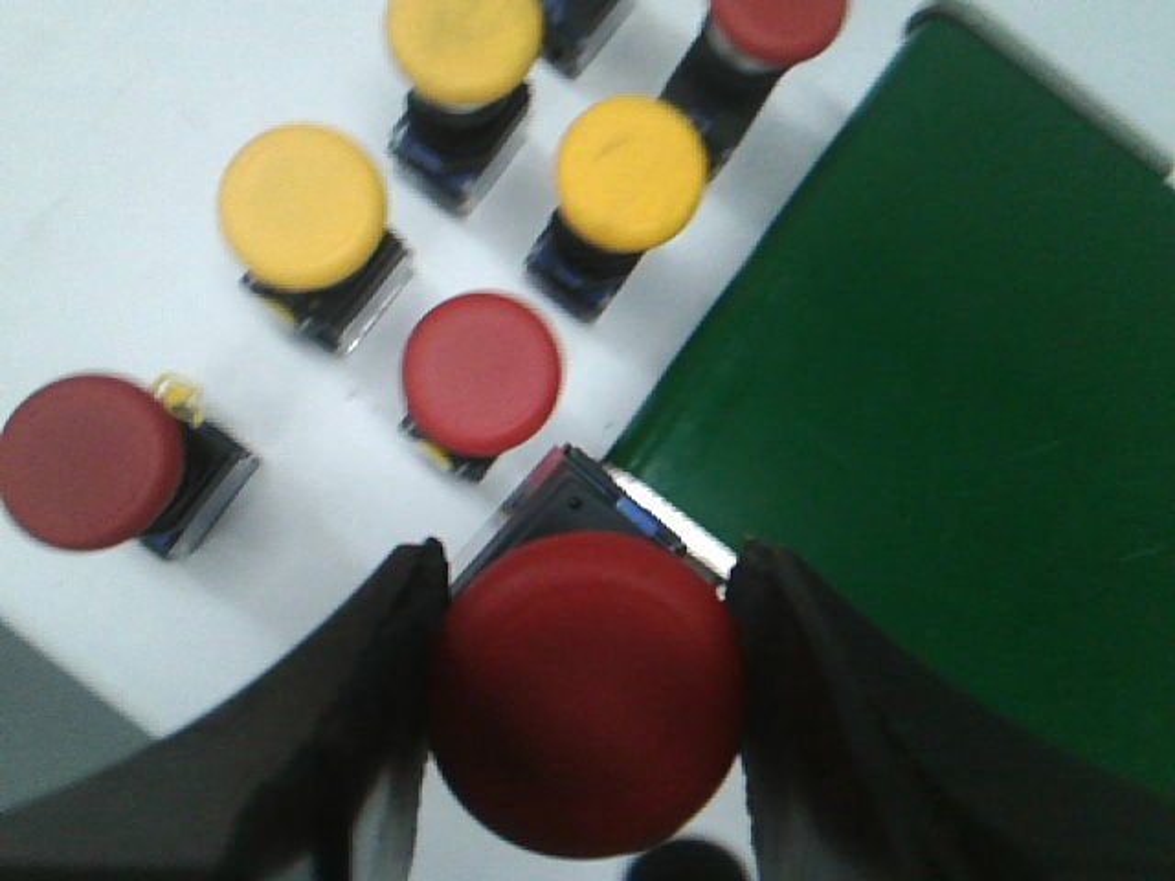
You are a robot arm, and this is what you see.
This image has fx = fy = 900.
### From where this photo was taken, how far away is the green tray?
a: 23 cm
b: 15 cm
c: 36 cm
a: 23 cm

